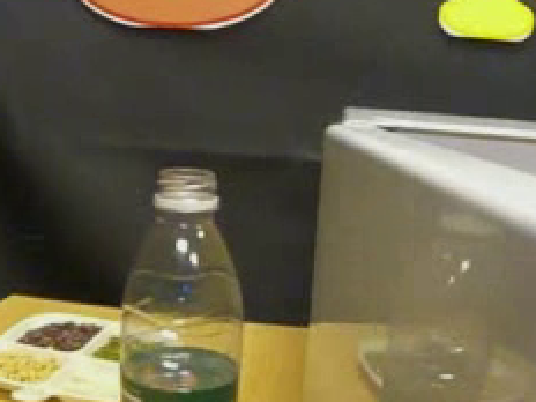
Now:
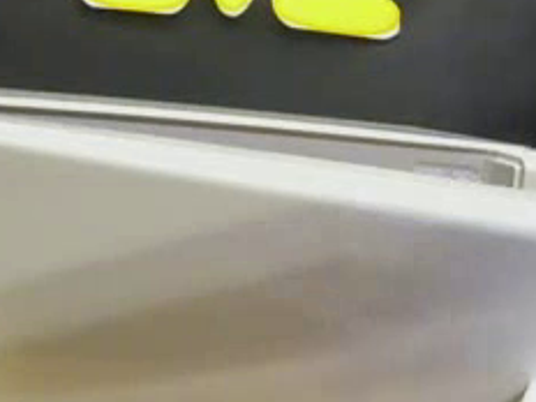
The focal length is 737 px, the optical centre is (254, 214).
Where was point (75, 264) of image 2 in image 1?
out of view
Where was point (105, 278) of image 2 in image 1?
out of view
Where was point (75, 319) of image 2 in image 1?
out of view
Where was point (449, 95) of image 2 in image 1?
out of view
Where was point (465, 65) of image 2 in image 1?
out of view
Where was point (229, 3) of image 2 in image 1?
out of view
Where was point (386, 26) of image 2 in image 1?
out of view
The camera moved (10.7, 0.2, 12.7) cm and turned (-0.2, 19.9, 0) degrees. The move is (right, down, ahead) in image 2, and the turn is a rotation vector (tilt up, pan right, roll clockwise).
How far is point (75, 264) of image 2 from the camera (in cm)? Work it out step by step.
Match in image 1: out of view, so can't triangulate
Depth by eye ≈ 17.2 cm
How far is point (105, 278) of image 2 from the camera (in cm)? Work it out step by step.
Match in image 1: out of view, so can't triangulate
Depth by eye ≈ 16.8 cm
